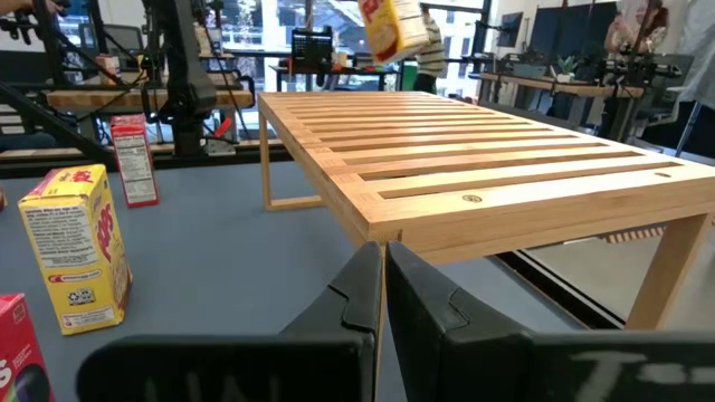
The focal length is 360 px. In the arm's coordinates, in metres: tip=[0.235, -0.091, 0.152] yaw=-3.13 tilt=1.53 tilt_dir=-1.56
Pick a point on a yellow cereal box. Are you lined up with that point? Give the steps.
Yellow cereal box: pixel (68, 206)
Going straight down, the gripper lands: below the picture
Offset right in the picture ~ -0.213 m
Offset up in the picture ~ 0.143 m
Picture right, in the arm's axes = (cos(yaw), sin(yaw)) = (cos(-3.13), sin(-3.13)) = (-1.000, -0.012)
Picture up, in the arm's axes = (-sin(yaw), cos(yaw)) = (0.012, -1.000)
Move = offset right * picture right + offset up * picture up = -0.213 * (-1.000, -0.012) + 0.143 * (0.012, -1.000) = (0.215, -0.140) m
Goal = tip + move = (0.235, -0.091) + (0.215, -0.140) = (0.450, -0.231) m
Distance to move = sqrt(0.215**2 + (-0.140)**2) = 0.257 m
Lined up (within 0.02 m)? 0.257 >= 0.02, so no
